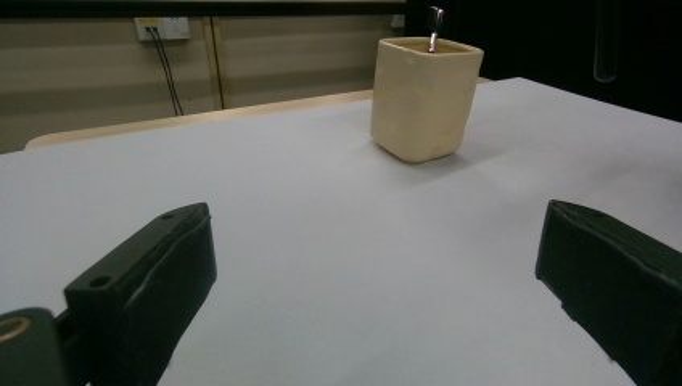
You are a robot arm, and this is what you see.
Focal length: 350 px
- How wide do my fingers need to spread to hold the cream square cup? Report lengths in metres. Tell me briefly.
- In reality, the cream square cup is 0.097m wide.
